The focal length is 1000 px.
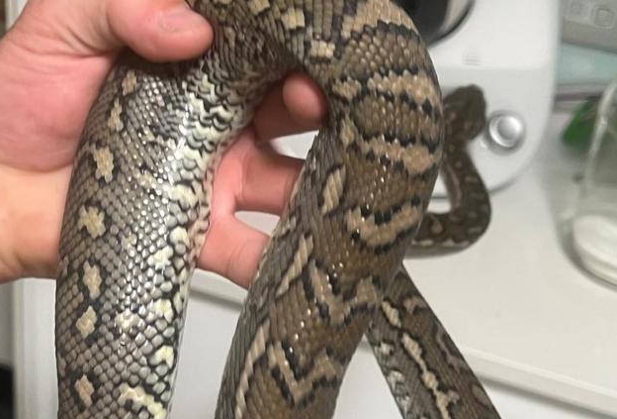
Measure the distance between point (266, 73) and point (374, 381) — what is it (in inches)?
19.5

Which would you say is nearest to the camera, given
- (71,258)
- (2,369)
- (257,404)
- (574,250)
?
(257,404)

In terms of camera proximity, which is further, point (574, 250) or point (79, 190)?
point (574, 250)

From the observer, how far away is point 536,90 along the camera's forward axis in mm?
1437

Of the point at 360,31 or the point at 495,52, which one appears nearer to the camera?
the point at 360,31

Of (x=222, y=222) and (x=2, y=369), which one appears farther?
(x=2, y=369)

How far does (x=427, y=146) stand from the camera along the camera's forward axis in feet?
2.68

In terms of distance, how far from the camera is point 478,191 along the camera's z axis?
1.40 metres

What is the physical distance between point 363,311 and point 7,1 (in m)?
0.61

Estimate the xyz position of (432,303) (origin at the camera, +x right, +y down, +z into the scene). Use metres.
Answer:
(0.16, 0.12, 1.25)

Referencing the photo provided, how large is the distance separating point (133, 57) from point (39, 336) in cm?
58

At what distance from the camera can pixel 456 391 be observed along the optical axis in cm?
105

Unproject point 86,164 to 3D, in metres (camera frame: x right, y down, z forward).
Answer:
(-0.21, -0.04, 0.97)

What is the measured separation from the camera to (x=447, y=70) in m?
1.43

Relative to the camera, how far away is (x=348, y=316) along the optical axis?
0.85 meters

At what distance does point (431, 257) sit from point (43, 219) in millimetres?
519

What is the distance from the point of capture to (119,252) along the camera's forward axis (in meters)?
0.96

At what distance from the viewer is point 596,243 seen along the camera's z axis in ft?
4.52

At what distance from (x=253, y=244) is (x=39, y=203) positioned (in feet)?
0.78

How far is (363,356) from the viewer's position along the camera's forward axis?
4.06 ft

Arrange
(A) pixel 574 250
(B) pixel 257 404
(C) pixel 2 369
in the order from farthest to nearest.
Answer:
(C) pixel 2 369 → (A) pixel 574 250 → (B) pixel 257 404

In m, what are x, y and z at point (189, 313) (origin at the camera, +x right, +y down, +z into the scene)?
(-0.16, 0.14, 1.31)

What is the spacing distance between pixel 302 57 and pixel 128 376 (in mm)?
349
